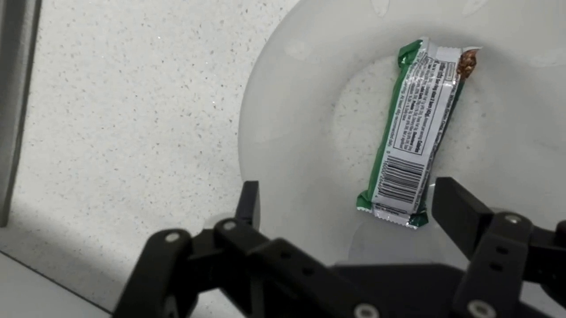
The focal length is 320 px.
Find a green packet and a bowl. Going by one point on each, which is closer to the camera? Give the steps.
Green packet: at (437, 66), depth ≈ 20.6 cm
Bowl: at (317, 97), depth ≈ 23.5 cm
Comparison: 20.6 < 23.5
Closer to the camera: green packet
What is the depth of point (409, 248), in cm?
26.2
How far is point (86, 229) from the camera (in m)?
0.342
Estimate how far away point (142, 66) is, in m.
0.275
